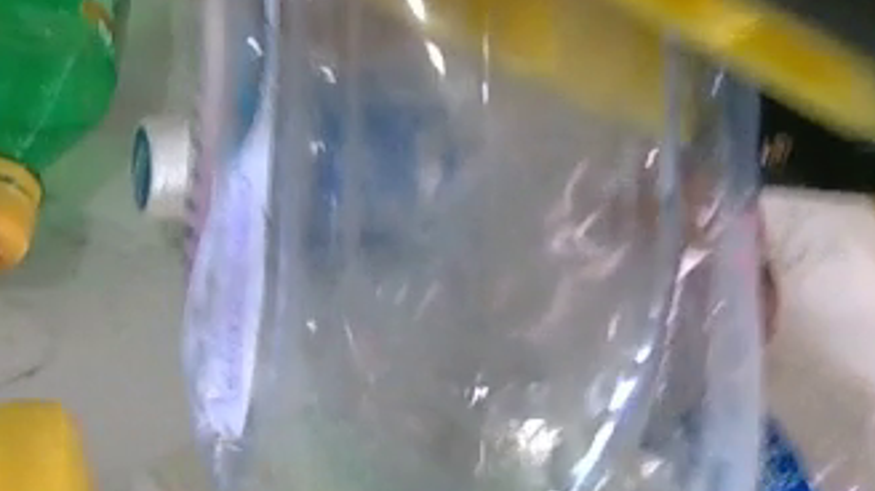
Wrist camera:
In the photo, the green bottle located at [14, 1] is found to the left of the gripper.
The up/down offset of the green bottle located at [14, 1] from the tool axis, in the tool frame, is 37 mm down.
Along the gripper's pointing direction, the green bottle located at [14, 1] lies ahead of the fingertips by 199 mm.
